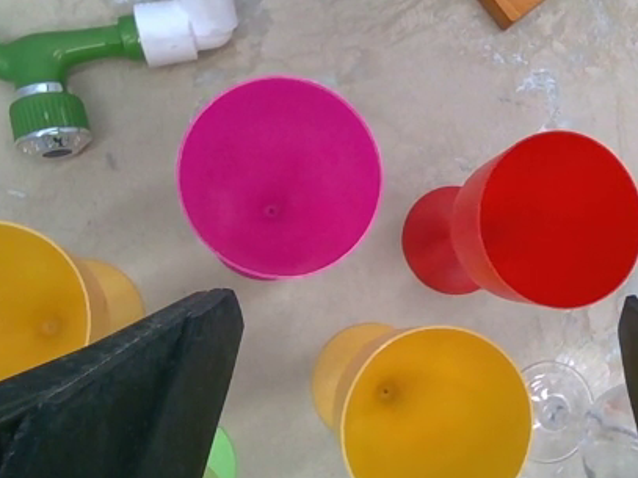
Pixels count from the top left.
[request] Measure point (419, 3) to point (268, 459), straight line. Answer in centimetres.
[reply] About 32.1 centimetres, straight-line.
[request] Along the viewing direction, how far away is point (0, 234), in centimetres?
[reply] Its depth is about 28.5 centimetres.
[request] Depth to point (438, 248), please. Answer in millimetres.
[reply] 414 millimetres, roughly.
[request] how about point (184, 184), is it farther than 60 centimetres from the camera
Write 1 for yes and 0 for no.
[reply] 0
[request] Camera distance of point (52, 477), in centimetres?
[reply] Somewhere near 9.1 centimetres.
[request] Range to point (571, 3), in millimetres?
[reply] It's about 483 millimetres away.
